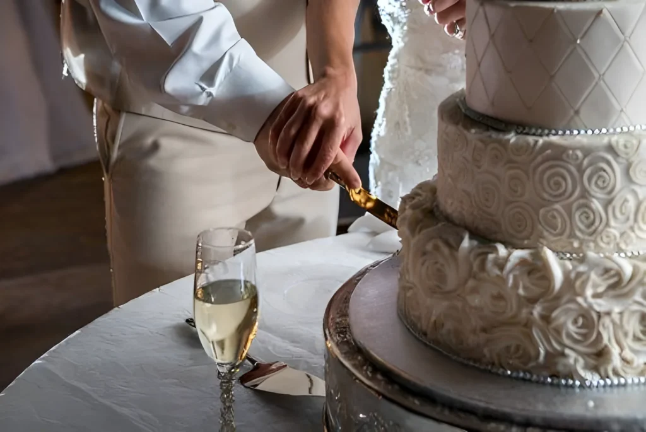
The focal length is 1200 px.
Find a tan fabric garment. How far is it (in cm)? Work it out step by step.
Pixel: (191, 197)
Endpoints: (106, 189), (337, 210)
Span in pixels = √((337 − 106)² + (210 − 189)²) = 232 px
True span ≈ 37.2 cm
Depth = focal length × true span / span in pixels = 1200 × 37.2 / 232 = 192.4 cm
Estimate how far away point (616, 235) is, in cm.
118.1
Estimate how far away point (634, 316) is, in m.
1.173
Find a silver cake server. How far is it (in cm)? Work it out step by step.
Pixel: (279, 378)
Endpoints: (186, 323), (324, 394)
Span in pixels = √((324 − 186)² + (394 − 323)²) = 155 px
True span ≈ 18.7 cm
Depth = focal length × true span / span in pixels = 1200 × 18.7 / 155 = 144.8 cm
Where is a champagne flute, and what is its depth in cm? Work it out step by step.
Pixel: (226, 305)
Endpoints: (224, 227), (226, 431)
Span in pixels = √((226 − 224)² + (431 − 227)²) = 204 px
True span ≈ 23.2 cm
Depth = focal length × true span / span in pixels = 1200 × 23.2 / 204 = 136.5 cm
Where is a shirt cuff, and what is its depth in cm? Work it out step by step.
Pixel: (246, 95)
Endpoints: (231, 134), (260, 58)
Span in pixels = √((260 − 231)² + (134 − 58)²) = 81 px
True span ≈ 11.1 cm
Depth = focal length × true span / span in pixels = 1200 × 11.1 / 81 = 164.4 cm
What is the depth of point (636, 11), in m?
1.151
